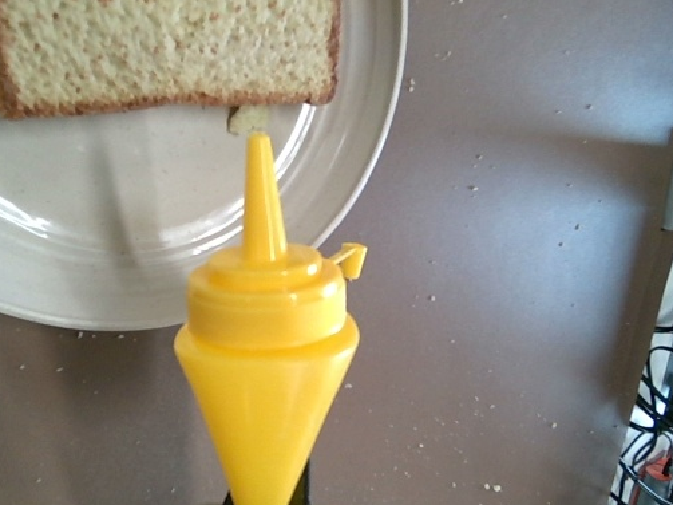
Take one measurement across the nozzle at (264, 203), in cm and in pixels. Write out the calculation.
Physical span ≈ 3.0 cm
Edge pixels: (264, 134), (264, 263)
Span in the image = 263 − 134 = 129 px
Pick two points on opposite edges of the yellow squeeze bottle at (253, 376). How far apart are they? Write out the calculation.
Physical span ≈ 3.8 cm
Edge pixels: (177, 354), (332, 399)
Span in the image = √((332 − 177)² + (399 − 354)²) = 161 px
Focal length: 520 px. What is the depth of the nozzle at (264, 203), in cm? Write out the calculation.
Depth = focal length × physical span / span in the image = 520 × 3.0 / 129 = 12.1 cm
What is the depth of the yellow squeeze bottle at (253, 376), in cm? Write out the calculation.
Depth = focal length × physical span / span in the image = 520 × 3.8 / 161 = 12.3 cm
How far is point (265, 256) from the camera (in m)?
0.12
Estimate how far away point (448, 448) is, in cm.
37.5
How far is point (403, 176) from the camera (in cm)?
26.6
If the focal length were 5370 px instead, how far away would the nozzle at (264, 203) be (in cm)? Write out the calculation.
Depth = focal length × physical span / span in the image = 5370 × 3.0 / 129 = 124.9 cm
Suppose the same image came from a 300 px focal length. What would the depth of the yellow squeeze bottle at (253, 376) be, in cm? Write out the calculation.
Depth = focal length × physical span / span in the image = 300 × 3.8 / 161 = 7.1 cm
